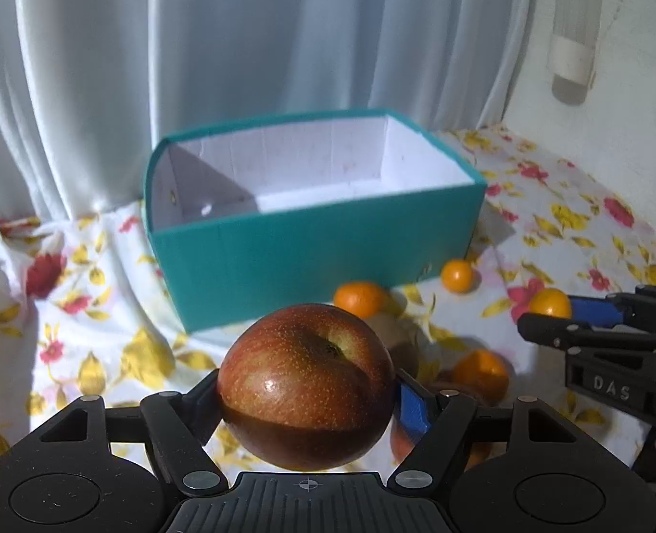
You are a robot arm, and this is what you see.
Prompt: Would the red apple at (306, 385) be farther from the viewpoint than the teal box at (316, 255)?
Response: no

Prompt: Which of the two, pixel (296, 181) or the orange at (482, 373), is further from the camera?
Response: pixel (296, 181)

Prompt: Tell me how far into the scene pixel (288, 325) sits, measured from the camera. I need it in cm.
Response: 11.4 centimeters

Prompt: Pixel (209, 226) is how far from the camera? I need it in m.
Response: 0.232 meters

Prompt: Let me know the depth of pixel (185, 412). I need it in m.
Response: 0.093 meters

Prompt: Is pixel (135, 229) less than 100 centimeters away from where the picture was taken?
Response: yes

